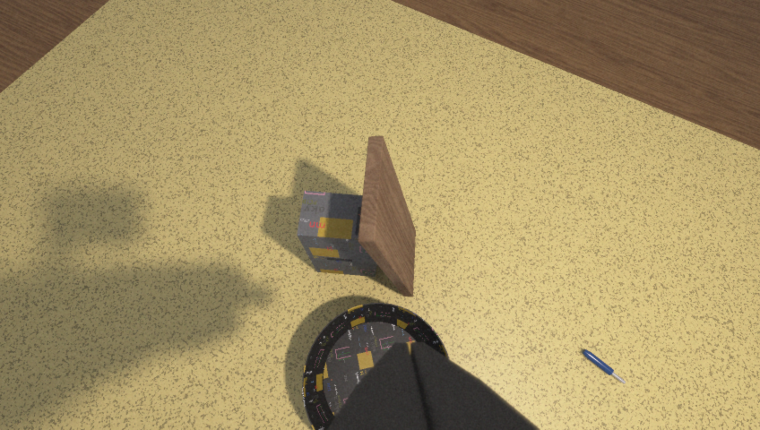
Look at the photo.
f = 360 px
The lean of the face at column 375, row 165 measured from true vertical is 76 deg.
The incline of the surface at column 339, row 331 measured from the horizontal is 76 deg.
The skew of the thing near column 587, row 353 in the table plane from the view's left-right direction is 40 deg.
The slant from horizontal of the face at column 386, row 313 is 78 deg.
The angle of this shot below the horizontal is 68 deg.
